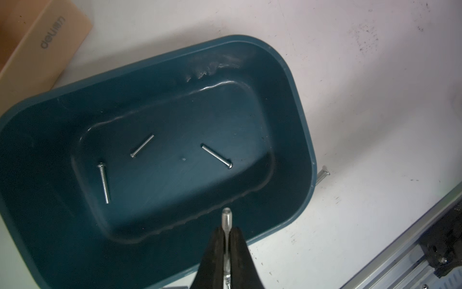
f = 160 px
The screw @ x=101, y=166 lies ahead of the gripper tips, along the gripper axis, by 0.087m.
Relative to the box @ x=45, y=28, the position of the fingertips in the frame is lower.
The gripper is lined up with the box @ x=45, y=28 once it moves 0.151m left and 0.107m up.
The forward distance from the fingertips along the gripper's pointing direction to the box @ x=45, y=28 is 0.097m.
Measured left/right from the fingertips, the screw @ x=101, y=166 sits 0.140m left.
